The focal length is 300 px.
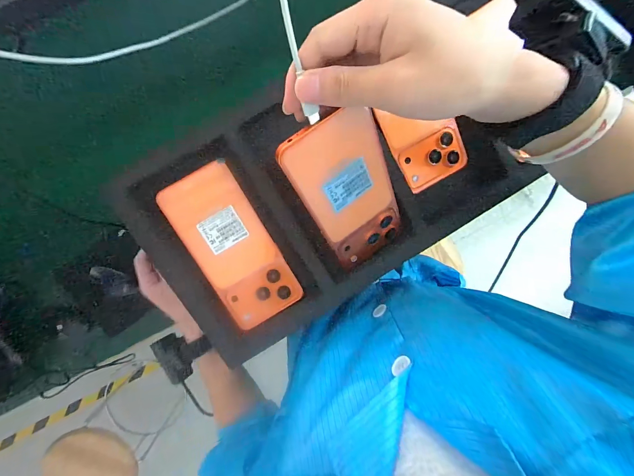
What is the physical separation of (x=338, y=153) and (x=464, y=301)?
0.263 m

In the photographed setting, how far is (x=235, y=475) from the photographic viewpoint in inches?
10.90

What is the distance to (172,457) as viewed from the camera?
1130 mm

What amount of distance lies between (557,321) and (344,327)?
0.211 meters

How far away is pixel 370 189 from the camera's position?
0.260 m

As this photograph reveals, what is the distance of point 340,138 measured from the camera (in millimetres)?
216

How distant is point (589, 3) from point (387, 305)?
0.997 feet

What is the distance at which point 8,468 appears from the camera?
1.421 m

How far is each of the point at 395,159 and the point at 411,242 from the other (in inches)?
3.46

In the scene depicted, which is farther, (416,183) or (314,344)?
(314,344)

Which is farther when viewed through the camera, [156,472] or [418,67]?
[156,472]

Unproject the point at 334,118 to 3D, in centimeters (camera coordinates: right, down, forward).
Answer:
(1.2, -8.3, 20.4)

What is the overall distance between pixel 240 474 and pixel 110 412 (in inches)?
57.63

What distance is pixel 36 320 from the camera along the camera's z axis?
2.124ft

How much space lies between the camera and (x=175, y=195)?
28.4 cm

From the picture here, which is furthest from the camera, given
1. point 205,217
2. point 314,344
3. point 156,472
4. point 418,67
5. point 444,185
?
point 156,472

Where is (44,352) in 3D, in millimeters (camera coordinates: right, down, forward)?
(-612, 256, 663)

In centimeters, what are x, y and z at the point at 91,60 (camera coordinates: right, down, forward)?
(-20.8, -16.5, 27.3)

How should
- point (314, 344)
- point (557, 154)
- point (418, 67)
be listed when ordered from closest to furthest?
point (418, 67), point (557, 154), point (314, 344)

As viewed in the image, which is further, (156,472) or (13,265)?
(156,472)

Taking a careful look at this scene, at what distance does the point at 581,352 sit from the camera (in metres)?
0.232

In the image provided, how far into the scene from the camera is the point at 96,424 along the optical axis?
1300 mm

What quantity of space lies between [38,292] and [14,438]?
1302 mm
